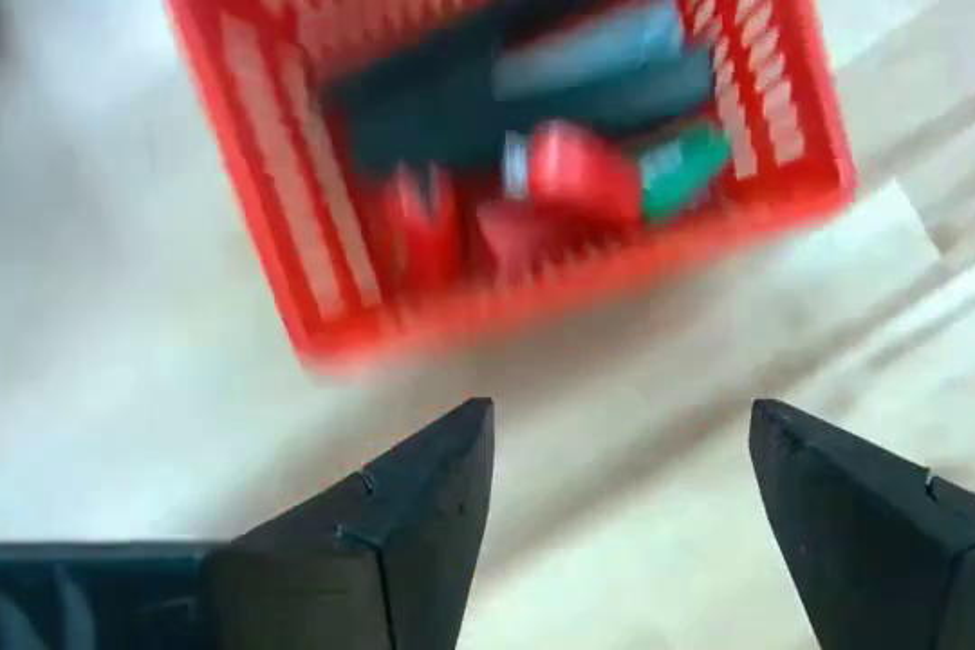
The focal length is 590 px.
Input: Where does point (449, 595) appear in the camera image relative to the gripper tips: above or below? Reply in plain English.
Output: Point (449, 595) appears below the gripper tips in the camera image.
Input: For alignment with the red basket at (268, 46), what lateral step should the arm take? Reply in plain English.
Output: To line the gripper up with the red basket at (268, 46), it needs to move 9.9 centimeters left.
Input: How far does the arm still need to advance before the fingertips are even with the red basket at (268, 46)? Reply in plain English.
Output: The approach depth from the fingertips to the red basket at (268, 46) is about 9.2 centimeters.
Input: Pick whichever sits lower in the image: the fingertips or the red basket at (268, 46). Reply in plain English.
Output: The fingertips are lower in the image.
